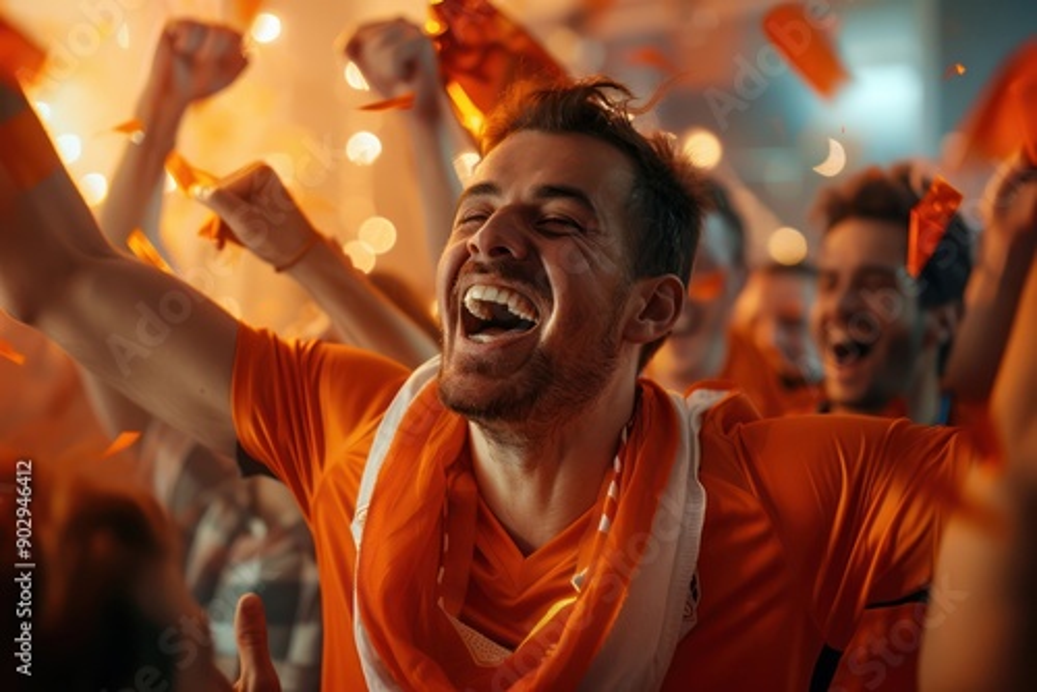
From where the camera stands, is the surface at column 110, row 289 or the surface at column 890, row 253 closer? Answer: the surface at column 110, row 289
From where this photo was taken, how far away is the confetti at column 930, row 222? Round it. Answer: 1.4 meters
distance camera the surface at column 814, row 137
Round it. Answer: 1.5 meters
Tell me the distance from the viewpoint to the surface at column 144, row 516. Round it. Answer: 1.3 meters
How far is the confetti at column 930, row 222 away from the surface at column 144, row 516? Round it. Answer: 0.6 meters
